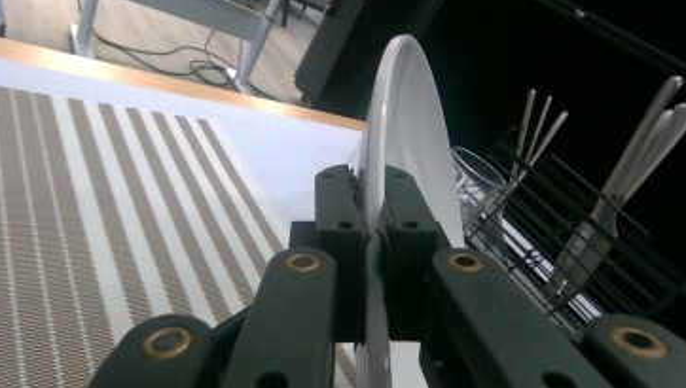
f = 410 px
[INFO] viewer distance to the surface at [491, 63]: 151.7 cm
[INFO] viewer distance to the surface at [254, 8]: 332.6 cm
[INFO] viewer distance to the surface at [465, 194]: 37.4 cm
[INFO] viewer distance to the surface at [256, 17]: 198.8 cm
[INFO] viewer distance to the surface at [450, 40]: 163.1 cm
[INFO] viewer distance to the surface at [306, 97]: 226.1 cm
